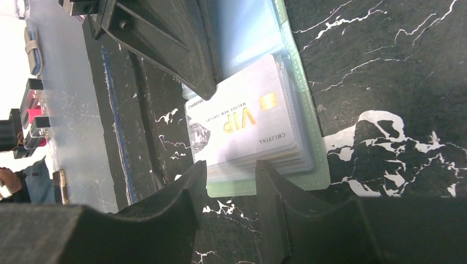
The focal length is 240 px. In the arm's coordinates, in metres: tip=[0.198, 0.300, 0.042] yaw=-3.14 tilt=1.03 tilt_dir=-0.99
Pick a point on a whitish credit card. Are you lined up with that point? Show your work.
Whitish credit card: pixel (240, 126)
Where the gripper would land if it went straight down: (243, 162)
Error right in the picture ≈ -0.003 m
Error up in the picture ≈ 0.024 m
Picture right, in the arm's axes = (cos(yaw), sin(yaw)) = (cos(-3.14), sin(-3.14)) = (-1.000, -0.002)
Picture up, in the arm's axes = (-sin(yaw), cos(yaw)) = (0.002, -1.000)
Move = error right × picture right + error up × picture up = -0.003 × (-1.000, -0.002) + 0.024 × (0.002, -1.000) = (0.003, -0.024) m
Goal = tip + move = (0.198, 0.300) + (0.003, -0.024) = (0.201, 0.276) m
Length of the move = √(0.003² + (-0.024)²) = 0.024 m
Lined up (within 0.02 m)? 0.024 ≥ 0.02, so no
